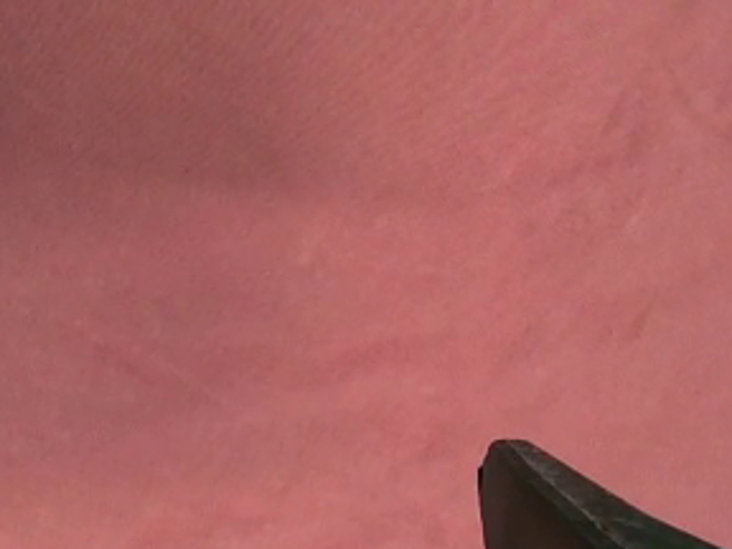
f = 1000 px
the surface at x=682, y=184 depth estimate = 0.220 m
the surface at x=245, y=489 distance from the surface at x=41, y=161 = 0.086 m
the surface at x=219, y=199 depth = 0.191 m
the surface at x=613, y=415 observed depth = 0.240 m
